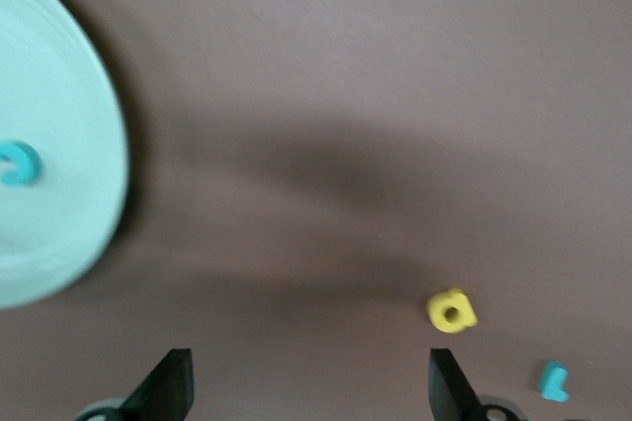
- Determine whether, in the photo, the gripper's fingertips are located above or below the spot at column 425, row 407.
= above
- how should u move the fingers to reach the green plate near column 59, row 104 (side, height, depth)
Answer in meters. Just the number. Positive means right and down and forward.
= -0.139, -0.110, 0.060
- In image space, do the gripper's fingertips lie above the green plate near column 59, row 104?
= no
